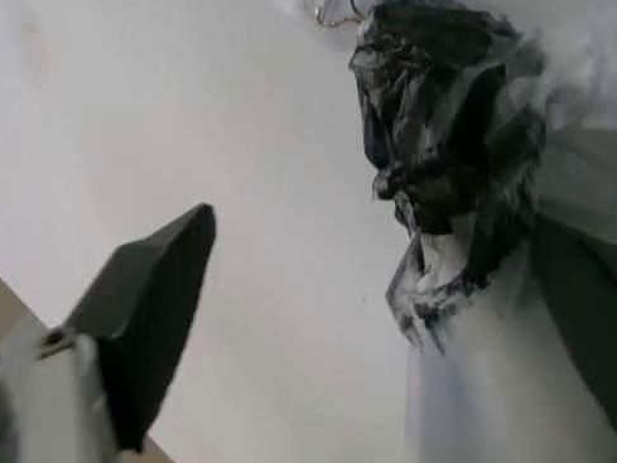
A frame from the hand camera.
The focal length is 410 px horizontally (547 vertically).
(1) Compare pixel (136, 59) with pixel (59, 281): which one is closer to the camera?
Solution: pixel (136, 59)
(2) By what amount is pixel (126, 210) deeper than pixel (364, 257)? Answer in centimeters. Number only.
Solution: 14.5
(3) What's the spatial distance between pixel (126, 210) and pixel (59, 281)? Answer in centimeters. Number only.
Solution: 29.3
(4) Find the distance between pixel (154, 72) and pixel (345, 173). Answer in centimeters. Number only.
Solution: 15.1
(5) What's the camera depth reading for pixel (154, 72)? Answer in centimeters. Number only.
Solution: 29.0
